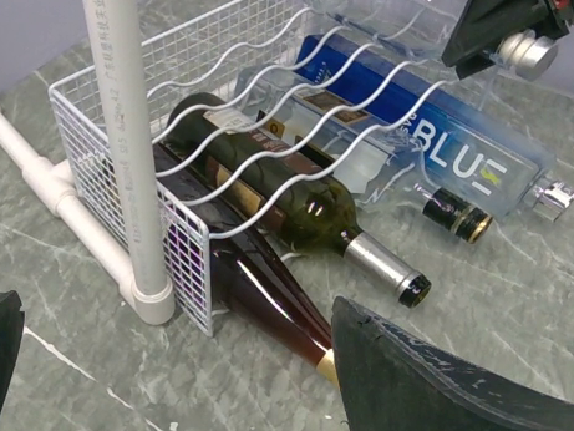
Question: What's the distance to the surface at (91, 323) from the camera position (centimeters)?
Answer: 45

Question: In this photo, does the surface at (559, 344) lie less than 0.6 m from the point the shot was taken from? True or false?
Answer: true

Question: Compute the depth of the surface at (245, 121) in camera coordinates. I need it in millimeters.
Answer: 516

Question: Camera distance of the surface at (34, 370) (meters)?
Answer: 0.41

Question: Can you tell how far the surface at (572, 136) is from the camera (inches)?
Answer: 26

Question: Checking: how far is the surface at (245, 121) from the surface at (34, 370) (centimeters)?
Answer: 29

